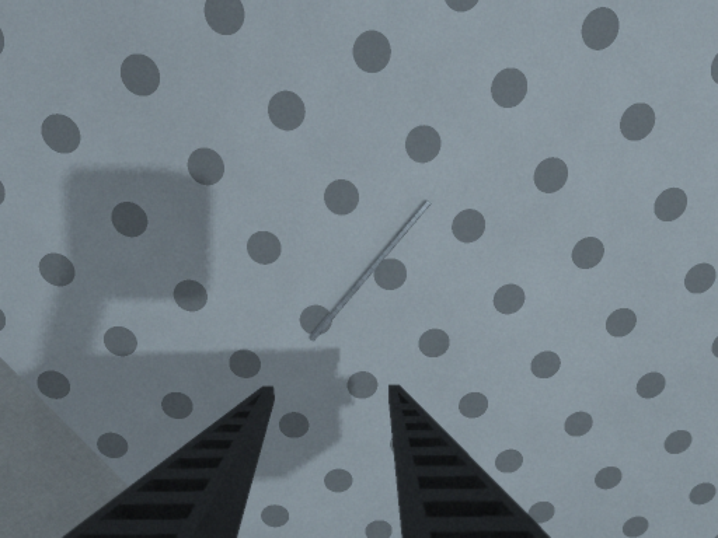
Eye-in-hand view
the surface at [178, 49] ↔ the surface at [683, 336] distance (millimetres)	247
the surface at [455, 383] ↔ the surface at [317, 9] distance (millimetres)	164
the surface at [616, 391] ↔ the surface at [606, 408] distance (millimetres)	10
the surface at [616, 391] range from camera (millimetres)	169
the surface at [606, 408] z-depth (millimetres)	171
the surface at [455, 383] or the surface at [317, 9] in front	surface at [317, 9]
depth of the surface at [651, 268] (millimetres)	155
